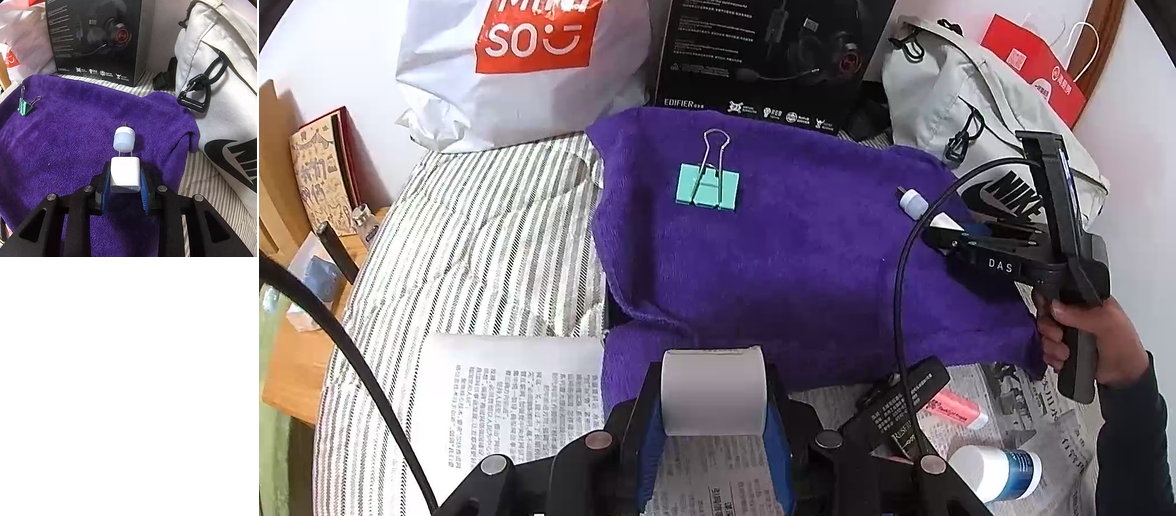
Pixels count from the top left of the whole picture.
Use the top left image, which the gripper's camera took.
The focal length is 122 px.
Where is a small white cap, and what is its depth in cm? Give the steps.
Pixel: (124, 141)
Edges: (123, 152), (125, 126)
Size in the image = sqrt((125 - 123)^2 + (152 - 126)^2) = 26 px
True size ≈ 2.9 cm
Depth = focal length * true size / size in the image = 122 * 2.9 / 26 = 13.6 cm
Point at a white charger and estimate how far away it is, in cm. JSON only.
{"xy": [125, 175], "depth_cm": 9.9}
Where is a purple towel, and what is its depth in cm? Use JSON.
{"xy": [75, 138], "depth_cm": 14.6}
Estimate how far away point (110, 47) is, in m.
0.165
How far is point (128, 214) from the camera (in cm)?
10.1
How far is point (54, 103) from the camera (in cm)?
18.3
